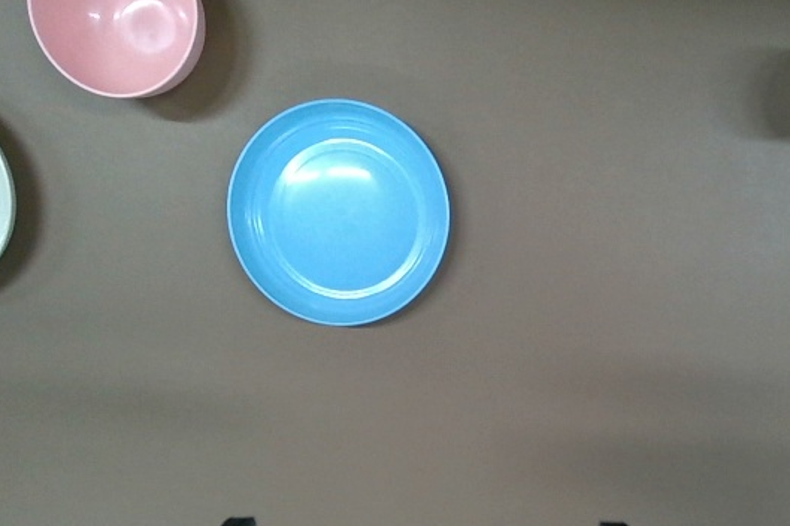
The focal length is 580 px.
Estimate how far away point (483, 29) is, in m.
0.508
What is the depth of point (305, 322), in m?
0.552
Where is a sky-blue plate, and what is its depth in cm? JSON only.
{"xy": [339, 209], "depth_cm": 53.0}
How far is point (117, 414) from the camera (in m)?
0.570
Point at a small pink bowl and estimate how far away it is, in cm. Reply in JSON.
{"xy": [120, 27], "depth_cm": 49.8}
